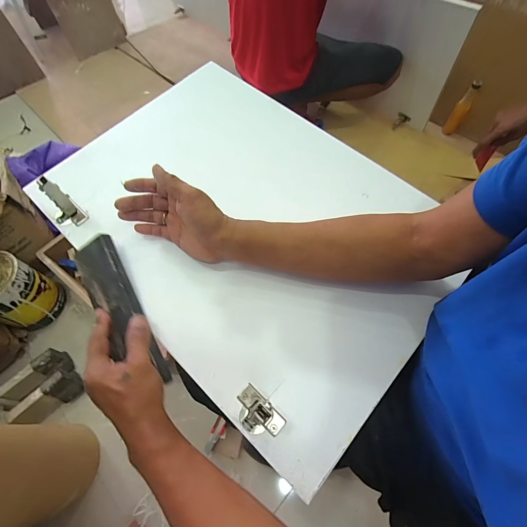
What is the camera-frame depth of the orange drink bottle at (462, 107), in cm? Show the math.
Edge pixels: (480, 80), (445, 135)
True size across the view ≈ 26.0 cm
Size in the image = √((480 − 445)² + (135 − 80)²) = 65 px
Focal length ≈ 270 px
Distance = focal length × true size ÷ size in the image = 270 × 26.0 ÷ 65 = 108.0 cm
